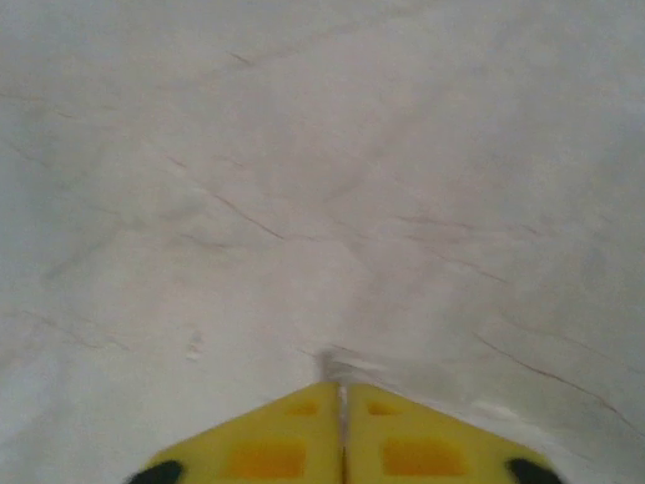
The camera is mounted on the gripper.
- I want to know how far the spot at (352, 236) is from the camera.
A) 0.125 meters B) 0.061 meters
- A
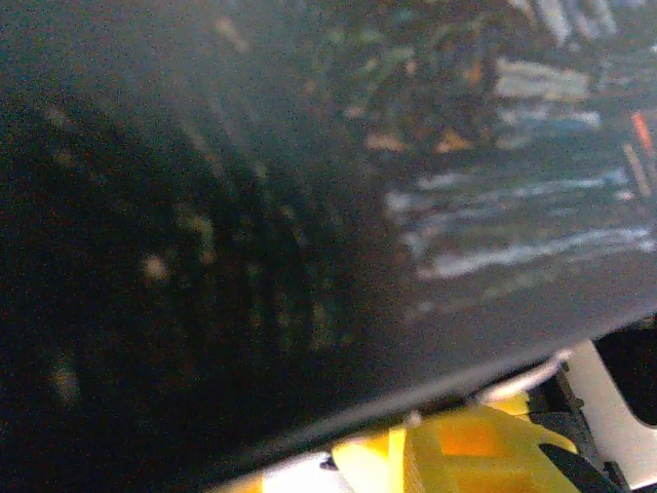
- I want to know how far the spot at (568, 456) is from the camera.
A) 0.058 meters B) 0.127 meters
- A
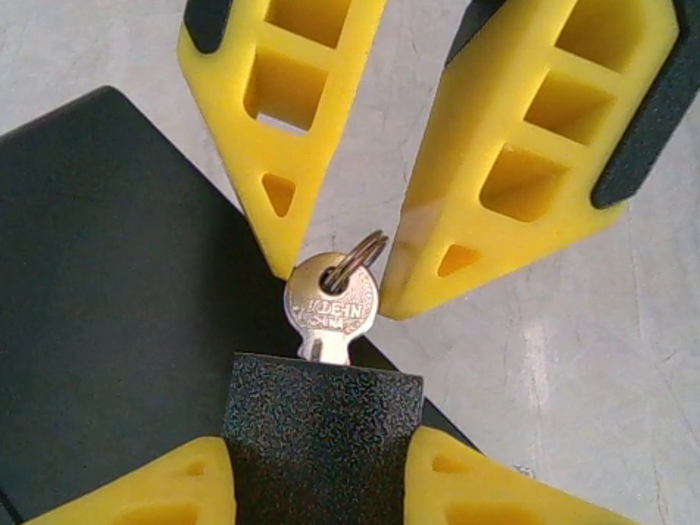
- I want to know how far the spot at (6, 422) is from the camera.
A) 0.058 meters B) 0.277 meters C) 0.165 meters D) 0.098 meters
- D
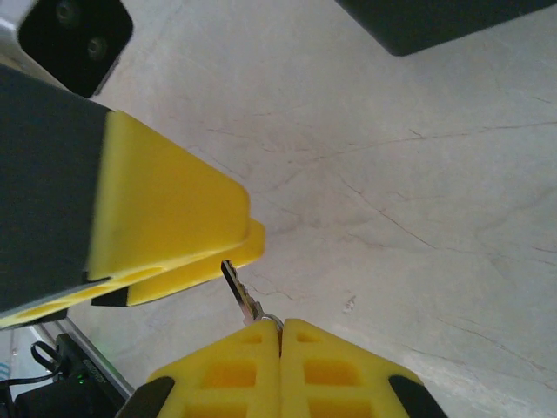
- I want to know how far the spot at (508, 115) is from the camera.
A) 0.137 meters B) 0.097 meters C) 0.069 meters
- A
